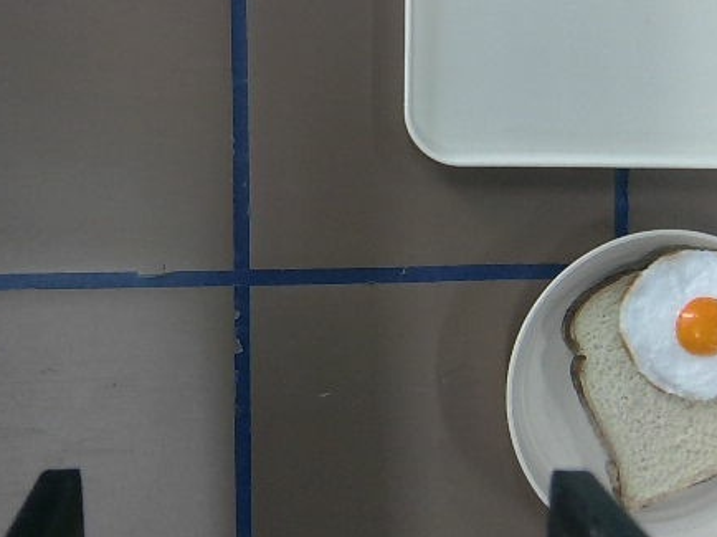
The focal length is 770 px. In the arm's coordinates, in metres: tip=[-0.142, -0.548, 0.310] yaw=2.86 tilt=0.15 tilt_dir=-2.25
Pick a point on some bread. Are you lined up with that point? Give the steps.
Bread: at (666, 441)
Spot straight below the gripper: (246, 322)
Error right in the image ≈ 0.255 m
Error up in the image ≈ -0.077 m
Image right, in the arm's axes = (cos(yaw), sin(yaw)) = (cos(2.86), sin(2.86)) = (-0.961, 0.278)
Image up, in the arm's axes = (-sin(yaw), cos(yaw)) = (-0.278, -0.961)
Move = error right * image right + error up * image up = 0.255 * (-0.961, 0.278) + (-0.077) * (-0.278, -0.961) = (-0.224, 0.145) m
Goal = tip + move = (-0.142, -0.548) + (-0.224, 0.145) = (-0.366, -0.403) m
Length of the move = sqrt((-0.224)^2 + 0.145^2) = 0.267 m
Lined up (within 0.02 m)? 0.267 >= 0.02, so no
